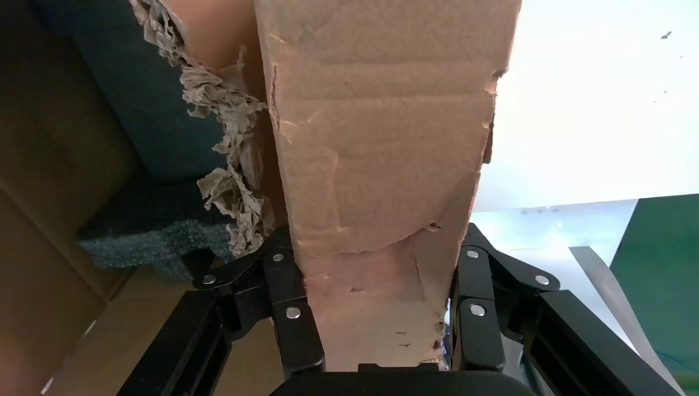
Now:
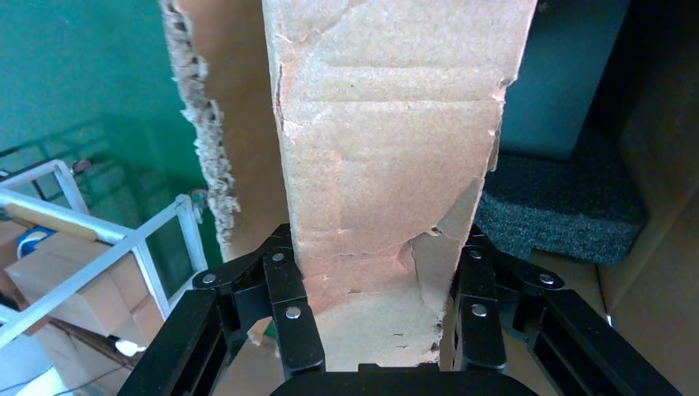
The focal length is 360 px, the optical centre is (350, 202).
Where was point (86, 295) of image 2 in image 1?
out of view
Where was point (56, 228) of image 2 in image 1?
out of view
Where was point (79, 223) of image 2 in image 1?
out of view
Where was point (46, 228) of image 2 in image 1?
out of view
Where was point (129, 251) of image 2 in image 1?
out of view
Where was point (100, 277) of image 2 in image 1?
out of view
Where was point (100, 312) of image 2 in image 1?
out of view
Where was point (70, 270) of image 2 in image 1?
out of view
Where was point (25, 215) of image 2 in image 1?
out of view
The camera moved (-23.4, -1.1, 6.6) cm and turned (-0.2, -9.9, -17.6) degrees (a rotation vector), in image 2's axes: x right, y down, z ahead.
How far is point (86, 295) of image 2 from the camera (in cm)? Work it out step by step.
Match in image 1: out of view, so can't triangulate
Depth ≈ 100.9 cm
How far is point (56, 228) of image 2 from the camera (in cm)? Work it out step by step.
Match in image 1: out of view, so can't triangulate
Depth ≈ 124.6 cm
